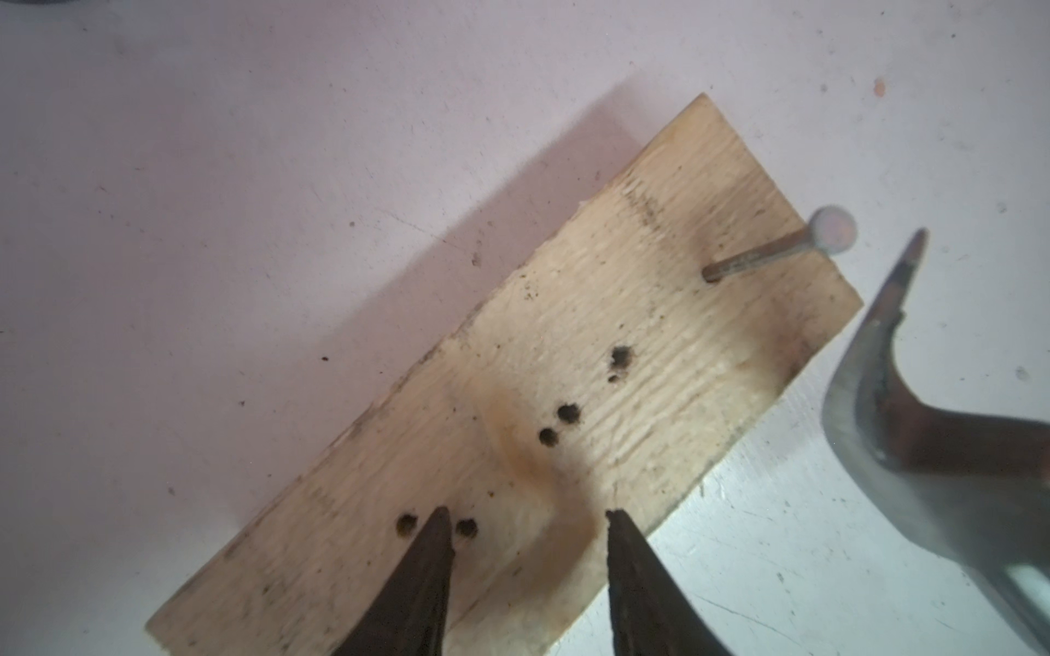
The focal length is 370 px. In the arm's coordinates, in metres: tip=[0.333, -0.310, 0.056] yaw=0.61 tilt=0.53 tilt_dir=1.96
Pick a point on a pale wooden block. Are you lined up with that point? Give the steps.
Pale wooden block: pixel (569, 363)
Spot straight below the gripper: (524, 518)
Gap right in the image ≈ 0.014 m
Gap up in the image ≈ 0.040 m
Image right, in the arm's axes = (cos(yaw), sin(yaw)) = (cos(0.61), sin(0.61)) = (0.820, 0.573)
Image up, in the arm's axes = (-sin(yaw), cos(yaw)) = (-0.573, 0.820)
Move = gap right * image right + gap up * image up = 0.014 * (0.820, 0.573) + 0.040 * (-0.573, 0.820) = (-0.011, 0.041) m
Target = tip + move = (0.333, -0.310) + (-0.011, 0.041) = (0.322, -0.269) m
Length of the move = sqrt((-0.011)^2 + 0.041^2) = 0.042 m
Lined up (within 0.02 m)? 0.042 >= 0.02, so no
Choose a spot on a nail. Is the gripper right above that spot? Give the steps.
Nail: pixel (762, 259)
Spot straight below the gripper: (524, 518)
Gap right in the image ≈ 0.062 m
Gap up in the image ≈ 0.066 m
Image right, in the arm's axes = (cos(yaw), sin(yaw)) = (cos(0.61), sin(0.61)) = (0.820, 0.573)
Image up, in the arm's axes = (-sin(yaw), cos(yaw)) = (-0.573, 0.820)
Move = gap right * image right + gap up * image up = 0.062 * (0.820, 0.573) + 0.066 * (-0.573, 0.820) = (0.013, 0.090) m
Target = tip + move = (0.333, -0.310) + (0.013, 0.090) = (0.346, -0.220) m
Length of the move = sqrt(0.013^2 + 0.090^2) = 0.091 m
Lined up (within 0.02 m)? 0.091 >= 0.02, so no
